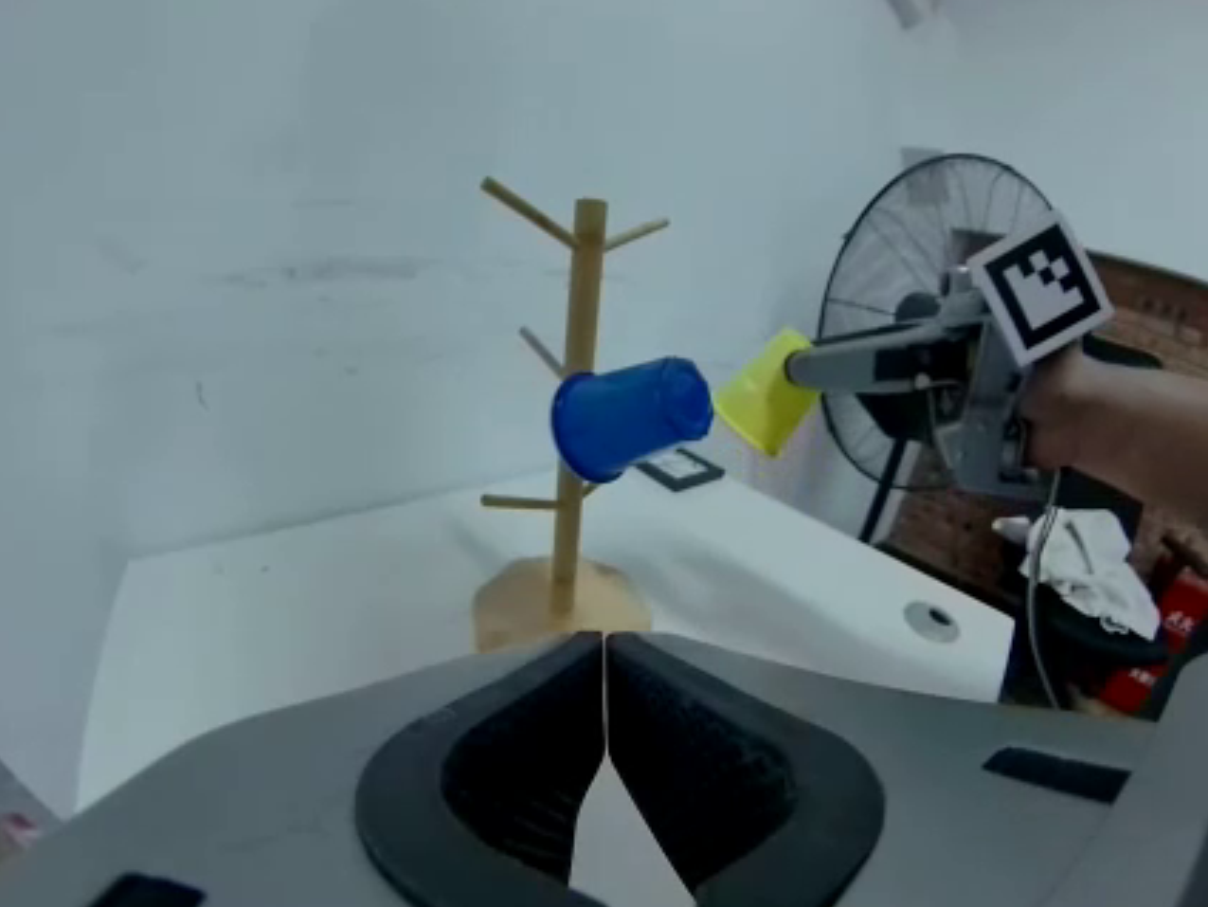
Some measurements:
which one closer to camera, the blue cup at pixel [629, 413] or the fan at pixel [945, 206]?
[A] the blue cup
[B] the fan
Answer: A
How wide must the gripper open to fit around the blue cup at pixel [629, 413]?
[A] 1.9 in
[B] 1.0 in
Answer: A
